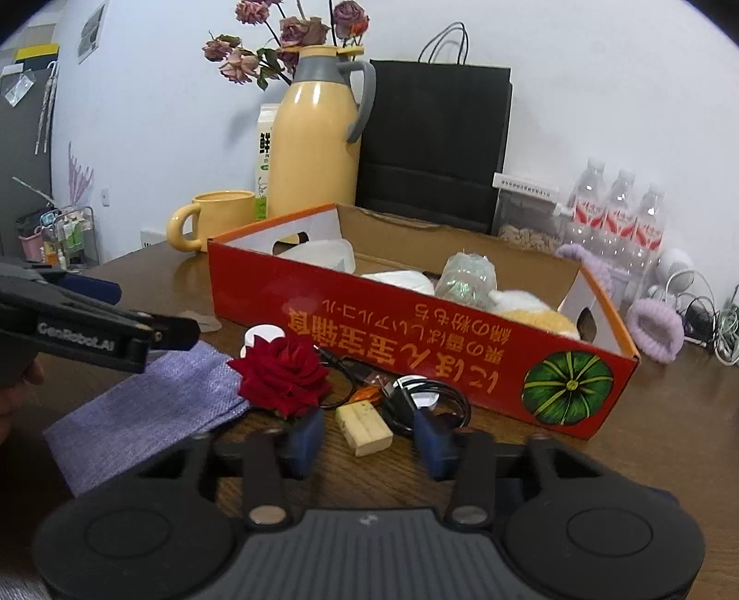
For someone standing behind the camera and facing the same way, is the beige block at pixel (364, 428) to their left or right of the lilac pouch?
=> right
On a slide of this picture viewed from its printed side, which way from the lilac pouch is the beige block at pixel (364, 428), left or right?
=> right
